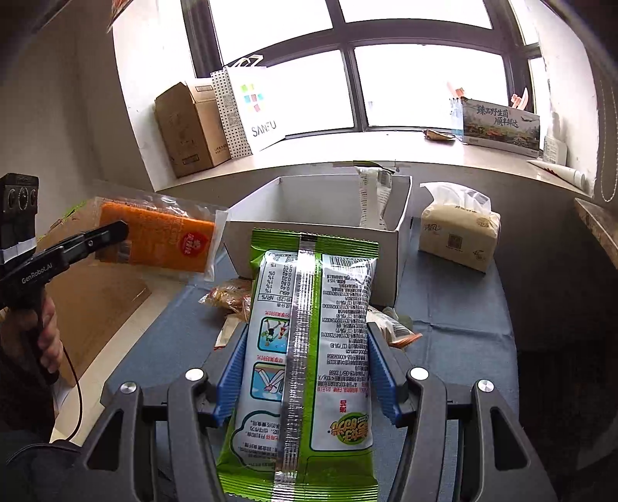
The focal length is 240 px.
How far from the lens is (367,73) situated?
28.63 inches

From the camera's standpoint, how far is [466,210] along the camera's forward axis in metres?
0.315

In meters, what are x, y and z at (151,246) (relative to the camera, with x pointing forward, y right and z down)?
(0.193, -0.146, -0.019)

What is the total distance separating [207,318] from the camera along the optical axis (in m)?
0.365

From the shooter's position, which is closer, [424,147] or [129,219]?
[129,219]

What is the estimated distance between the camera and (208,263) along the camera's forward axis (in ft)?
0.779

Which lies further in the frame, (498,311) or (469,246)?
(469,246)

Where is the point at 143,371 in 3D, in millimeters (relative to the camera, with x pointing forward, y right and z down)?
(290, -257, 167)

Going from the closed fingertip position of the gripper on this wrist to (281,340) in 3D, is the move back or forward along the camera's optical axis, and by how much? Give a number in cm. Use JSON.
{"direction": "back", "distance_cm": 2.3}

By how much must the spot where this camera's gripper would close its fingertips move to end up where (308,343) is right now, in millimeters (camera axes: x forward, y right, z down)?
(-25, 0, -2)

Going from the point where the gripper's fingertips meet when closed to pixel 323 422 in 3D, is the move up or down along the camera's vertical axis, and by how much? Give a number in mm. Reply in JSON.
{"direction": "down", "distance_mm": 29}

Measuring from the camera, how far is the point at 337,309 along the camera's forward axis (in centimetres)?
11.3

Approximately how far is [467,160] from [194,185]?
79.9 cm

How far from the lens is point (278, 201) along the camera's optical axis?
20.36 inches

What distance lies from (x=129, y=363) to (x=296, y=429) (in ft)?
1.263

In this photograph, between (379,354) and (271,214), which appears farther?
(271,214)

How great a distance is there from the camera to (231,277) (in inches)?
17.42

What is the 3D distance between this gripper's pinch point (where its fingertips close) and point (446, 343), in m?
0.215

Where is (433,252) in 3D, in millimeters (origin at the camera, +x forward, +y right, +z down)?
(370, 224, -26)

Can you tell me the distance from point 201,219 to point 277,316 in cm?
15.7

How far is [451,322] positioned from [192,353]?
368mm

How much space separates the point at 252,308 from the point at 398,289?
0.852 ft

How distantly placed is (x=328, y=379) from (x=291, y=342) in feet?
0.078

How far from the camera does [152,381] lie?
0.900 ft

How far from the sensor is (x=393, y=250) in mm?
255

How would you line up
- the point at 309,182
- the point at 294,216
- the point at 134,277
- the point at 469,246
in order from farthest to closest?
the point at 134,277 > the point at 294,216 > the point at 309,182 > the point at 469,246

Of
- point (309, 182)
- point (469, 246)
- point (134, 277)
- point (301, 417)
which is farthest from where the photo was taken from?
point (134, 277)
